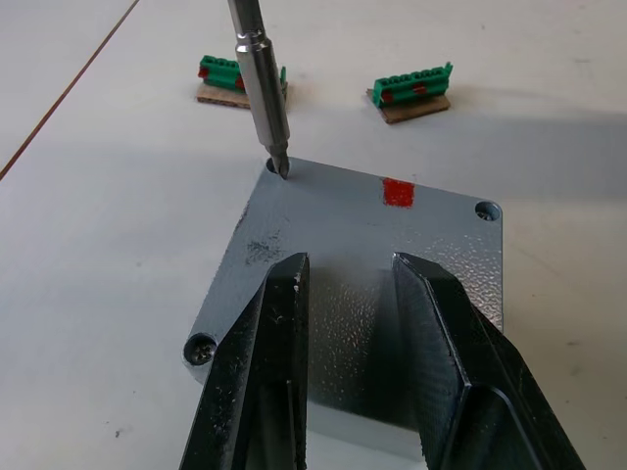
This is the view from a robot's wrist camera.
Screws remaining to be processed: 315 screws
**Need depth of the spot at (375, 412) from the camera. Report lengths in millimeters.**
I'd say 85mm.

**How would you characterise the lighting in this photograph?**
Fairly bright, with soft shadows

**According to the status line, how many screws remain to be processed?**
There are 315 screws remaining to be processed.

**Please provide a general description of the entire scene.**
A flat grey plate with a red mark near one edge lies on a pale surface, and a metal screwdriver bit reaches down to one of its corner holes. Two black gripper fingers extend over the plate from the bottom of the image. Two green connector-like parts with red marks rest on small brown pieces behind the plate.

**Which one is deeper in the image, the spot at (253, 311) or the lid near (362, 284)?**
I think the lid near (362, 284).

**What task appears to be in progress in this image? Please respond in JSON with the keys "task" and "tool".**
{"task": "driving or removing a screw at a corner of a flat grey plate", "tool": "screwdriver bit"}

